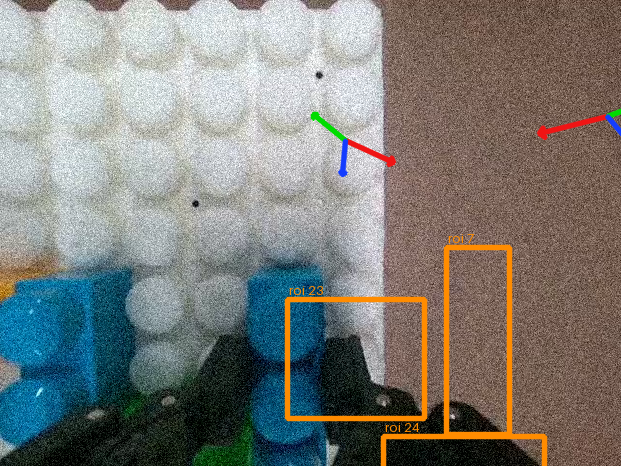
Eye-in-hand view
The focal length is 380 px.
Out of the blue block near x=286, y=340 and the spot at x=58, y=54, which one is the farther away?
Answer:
The spot at x=58, y=54.
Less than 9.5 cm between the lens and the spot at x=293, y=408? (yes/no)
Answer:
No.
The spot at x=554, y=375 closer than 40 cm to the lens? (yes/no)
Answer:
Yes.
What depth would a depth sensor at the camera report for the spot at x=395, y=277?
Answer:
21.3 cm.
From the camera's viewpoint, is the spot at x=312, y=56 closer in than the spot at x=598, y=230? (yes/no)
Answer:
Yes.
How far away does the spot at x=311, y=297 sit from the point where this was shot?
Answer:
13.8 cm.
